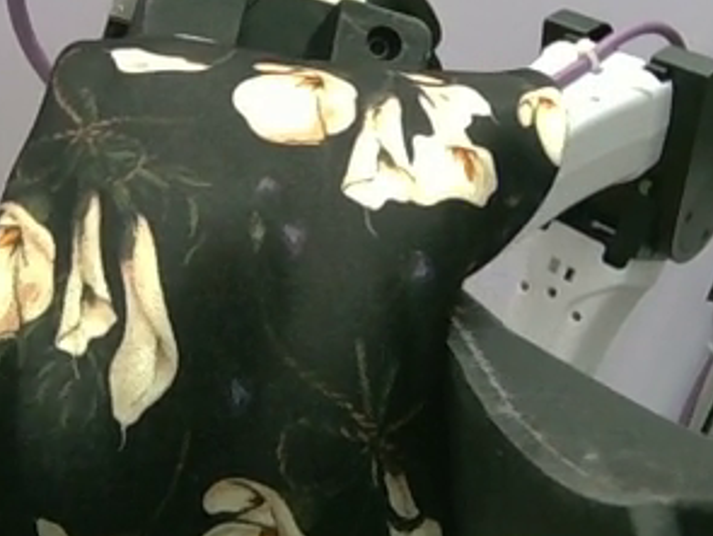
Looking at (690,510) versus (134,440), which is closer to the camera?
(690,510)

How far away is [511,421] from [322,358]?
22 mm

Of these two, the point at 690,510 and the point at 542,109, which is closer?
the point at 690,510

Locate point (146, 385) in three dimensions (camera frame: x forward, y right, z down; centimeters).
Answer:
(9.6, -2.1, 1.2)

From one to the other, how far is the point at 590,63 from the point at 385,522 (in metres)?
0.36

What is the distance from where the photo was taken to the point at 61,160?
0.339 feet

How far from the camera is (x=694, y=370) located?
0.91 meters

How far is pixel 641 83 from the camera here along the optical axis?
1.410 feet

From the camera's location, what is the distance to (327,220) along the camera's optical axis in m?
0.10

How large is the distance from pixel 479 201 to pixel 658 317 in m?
0.82

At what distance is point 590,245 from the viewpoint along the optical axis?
50.9 centimetres

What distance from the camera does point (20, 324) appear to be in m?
0.10

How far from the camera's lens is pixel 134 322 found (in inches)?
3.84

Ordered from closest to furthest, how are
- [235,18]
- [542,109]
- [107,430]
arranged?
[107,430] < [542,109] < [235,18]

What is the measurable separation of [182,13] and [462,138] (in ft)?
0.29

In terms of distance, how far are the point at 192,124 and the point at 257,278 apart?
2.0 centimetres

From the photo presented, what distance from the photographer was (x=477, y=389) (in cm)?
9.6

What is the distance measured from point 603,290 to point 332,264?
42.9 cm

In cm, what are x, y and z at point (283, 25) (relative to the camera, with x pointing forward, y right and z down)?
(19.9, -1.6, -5.2)

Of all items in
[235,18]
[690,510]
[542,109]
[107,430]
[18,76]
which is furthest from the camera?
[18,76]

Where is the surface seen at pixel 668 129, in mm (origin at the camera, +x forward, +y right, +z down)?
(455, 147, -66)

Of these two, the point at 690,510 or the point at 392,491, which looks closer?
the point at 690,510

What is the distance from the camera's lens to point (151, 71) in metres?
0.11
